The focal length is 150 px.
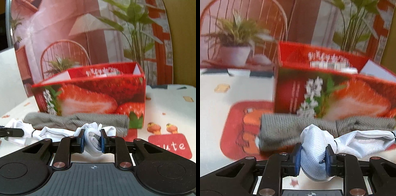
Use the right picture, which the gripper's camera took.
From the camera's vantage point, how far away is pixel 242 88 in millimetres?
395

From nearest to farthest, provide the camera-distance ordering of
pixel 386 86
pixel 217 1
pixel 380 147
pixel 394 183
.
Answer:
1. pixel 394 183
2. pixel 380 147
3. pixel 386 86
4. pixel 217 1

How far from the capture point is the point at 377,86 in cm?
24.1

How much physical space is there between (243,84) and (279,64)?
0.243 meters

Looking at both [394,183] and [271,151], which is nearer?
[394,183]

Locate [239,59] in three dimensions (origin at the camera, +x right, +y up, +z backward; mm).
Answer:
(-251, 167, -617)

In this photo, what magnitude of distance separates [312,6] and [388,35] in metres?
0.393

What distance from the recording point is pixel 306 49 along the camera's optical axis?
0.406 metres

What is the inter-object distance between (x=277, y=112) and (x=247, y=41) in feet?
1.504

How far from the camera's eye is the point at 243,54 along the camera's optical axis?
0.608 m

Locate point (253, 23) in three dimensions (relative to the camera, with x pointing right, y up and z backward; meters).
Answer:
(-0.183, 0.297, -0.549)

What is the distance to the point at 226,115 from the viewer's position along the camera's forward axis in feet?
0.945

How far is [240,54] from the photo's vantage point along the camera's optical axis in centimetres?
60.6

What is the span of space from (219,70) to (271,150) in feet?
1.352

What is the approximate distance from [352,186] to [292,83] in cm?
18.1

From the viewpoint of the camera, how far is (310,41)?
617 millimetres

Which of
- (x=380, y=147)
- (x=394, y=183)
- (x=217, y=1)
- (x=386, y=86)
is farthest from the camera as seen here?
(x=217, y=1)

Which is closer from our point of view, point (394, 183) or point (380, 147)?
point (394, 183)

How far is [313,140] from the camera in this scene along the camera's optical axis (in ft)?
0.422

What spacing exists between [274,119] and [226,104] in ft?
0.541

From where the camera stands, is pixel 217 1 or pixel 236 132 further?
pixel 217 1

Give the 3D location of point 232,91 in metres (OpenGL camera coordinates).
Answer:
(-0.171, 0.020, -0.377)

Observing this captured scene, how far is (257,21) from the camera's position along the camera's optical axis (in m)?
0.546
